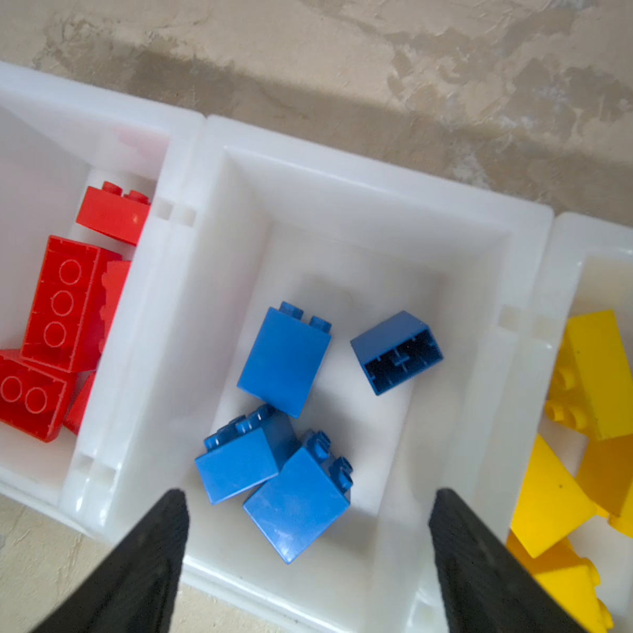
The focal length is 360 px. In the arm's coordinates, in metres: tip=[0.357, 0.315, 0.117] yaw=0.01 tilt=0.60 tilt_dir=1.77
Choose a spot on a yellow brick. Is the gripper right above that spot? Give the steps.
Yellow brick: at (591, 403)
Where the gripper would land: (326, 446)
Error right in the image ≈ 0.111 m
Error up in the image ≈ 0.020 m
Image right, in the arm's axes = (cos(yaw), sin(yaw)) = (cos(0.01), sin(0.01)) = (1.000, 0.010)
Image up, in the arm's axes = (-sin(yaw), cos(yaw)) = (-0.010, 1.000)
Move = error right × image right + error up × image up = 0.111 × (1.000, 0.010) + 0.020 × (-0.010, 1.000) = (0.111, 0.021) m
New position = tip + move = (0.357, 0.315) + (0.111, 0.021) = (0.468, 0.336) m
Length of the move = √(0.111² + 0.021²) = 0.113 m
Lined up (within 0.02 m)? 0.113 ≥ 0.02, so no
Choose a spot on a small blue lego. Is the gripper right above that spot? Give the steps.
Small blue lego: at (303, 499)
Where the gripper would land: (326, 446)
Error right in the image ≈ -0.010 m
Error up in the image ≈ -0.020 m
Image right, in the arm's axes = (cos(yaw), sin(yaw)) = (cos(0.01), sin(0.01)) = (1.000, 0.010)
Image up, in the arm's axes = (-sin(yaw), cos(yaw)) = (-0.010, 1.000)
Move = error right × image right + error up × image up = -0.010 × (1.000, 0.010) + (-0.020) × (-0.010, 1.000) = (-0.010, -0.020) m
New position = tip + move = (0.357, 0.315) + (-0.010, -0.020) = (0.347, 0.295) m
Length of the move = √((-0.010)² + (-0.020)²) = 0.022 m
Lined up (within 0.02 m)? 0.022 ≥ 0.02, so no
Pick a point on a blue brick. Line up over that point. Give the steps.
Blue brick: at (289, 348)
Where the gripper would land: (326, 446)
Error right in the image ≈ -0.016 m
Error up in the image ≈ 0.043 m
Image right, in the arm's axes = (cos(yaw), sin(yaw)) = (cos(0.01), sin(0.01)) = (1.000, 0.010)
Image up, in the arm's axes = (-sin(yaw), cos(yaw)) = (-0.010, 1.000)
Move = error right × image right + error up × image up = -0.016 × (1.000, 0.010) + 0.043 × (-0.010, 1.000) = (-0.016, 0.043) m
New position = tip + move = (0.357, 0.315) + (-0.016, 0.043) = (0.341, 0.358) m
Length of the move = √((-0.016)² + 0.043²) = 0.046 m
Lined up before moving (within 0.02 m)? 0.046 ≥ 0.02, so no
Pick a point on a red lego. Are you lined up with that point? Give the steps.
Red lego: at (25, 394)
Where the gripper would land: (326, 446)
Error right in the image ≈ -0.163 m
Error up in the image ≈ 0.022 m
Image right, in the arm's axes = (cos(yaw), sin(yaw)) = (cos(0.01), sin(0.01)) = (1.000, 0.010)
Image up, in the arm's axes = (-sin(yaw), cos(yaw)) = (-0.010, 1.000)
Move = error right × image right + error up × image up = -0.163 × (1.000, 0.010) + 0.022 × (-0.010, 1.000) = (-0.163, 0.020) m
New position = tip + move = (0.357, 0.315) + (-0.163, 0.020) = (0.194, 0.335) m
Length of the move = √((-0.163)² + 0.020²) = 0.164 m
Lined up (within 0.02 m)? 0.164 ≥ 0.02, so no
